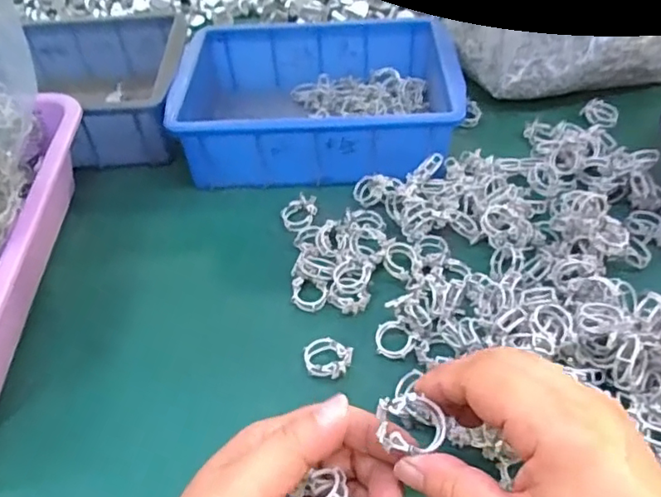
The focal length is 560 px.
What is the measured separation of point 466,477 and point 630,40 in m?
0.457

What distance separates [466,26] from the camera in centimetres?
57.3

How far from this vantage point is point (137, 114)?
19.17 inches

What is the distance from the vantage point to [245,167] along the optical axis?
481mm

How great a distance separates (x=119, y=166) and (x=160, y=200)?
59 millimetres

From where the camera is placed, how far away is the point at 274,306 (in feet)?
1.339

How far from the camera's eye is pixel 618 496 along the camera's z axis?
0.181m

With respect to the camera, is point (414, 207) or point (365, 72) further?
point (365, 72)

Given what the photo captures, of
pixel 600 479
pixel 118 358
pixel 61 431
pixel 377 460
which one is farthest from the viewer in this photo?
pixel 118 358

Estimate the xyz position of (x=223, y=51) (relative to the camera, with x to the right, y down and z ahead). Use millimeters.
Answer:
(-108, -199, 570)

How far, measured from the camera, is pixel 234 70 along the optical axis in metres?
0.586

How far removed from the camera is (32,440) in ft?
1.131

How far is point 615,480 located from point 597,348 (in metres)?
0.170

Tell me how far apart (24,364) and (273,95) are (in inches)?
14.15

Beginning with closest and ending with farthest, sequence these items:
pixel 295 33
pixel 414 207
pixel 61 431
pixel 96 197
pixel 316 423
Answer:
1. pixel 316 423
2. pixel 61 431
3. pixel 414 207
4. pixel 96 197
5. pixel 295 33

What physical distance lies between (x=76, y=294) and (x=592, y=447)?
0.364m

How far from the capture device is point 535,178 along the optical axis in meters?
0.460

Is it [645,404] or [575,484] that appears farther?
[645,404]

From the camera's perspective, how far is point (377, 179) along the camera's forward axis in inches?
18.38

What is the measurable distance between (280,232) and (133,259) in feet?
0.395

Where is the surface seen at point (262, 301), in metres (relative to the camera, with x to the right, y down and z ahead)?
(-0.050, 0.039, 0.414)

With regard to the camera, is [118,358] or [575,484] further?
[118,358]

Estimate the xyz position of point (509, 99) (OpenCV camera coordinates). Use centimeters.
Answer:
(17.4, -14.4, 54.9)
